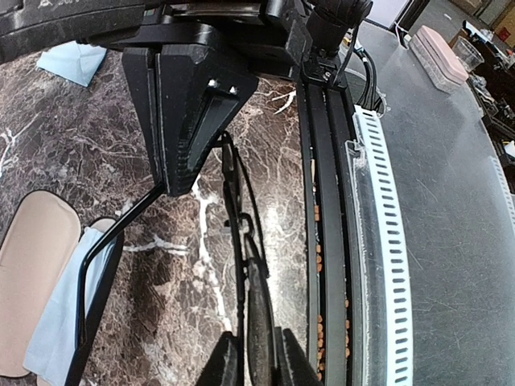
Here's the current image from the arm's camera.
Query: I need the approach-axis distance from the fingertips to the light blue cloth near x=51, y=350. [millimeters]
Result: 26 mm along the approach axis.
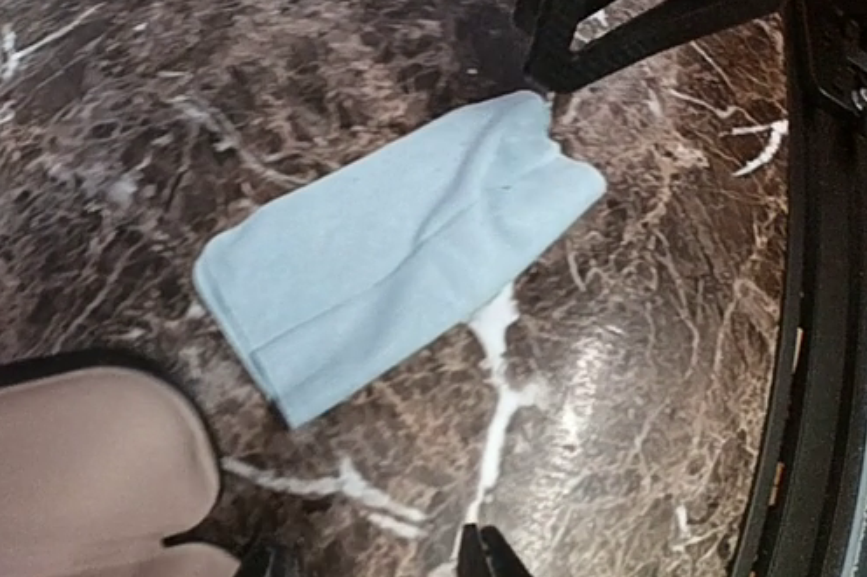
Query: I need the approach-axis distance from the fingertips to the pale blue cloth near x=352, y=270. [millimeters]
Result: 108 mm along the approach axis.
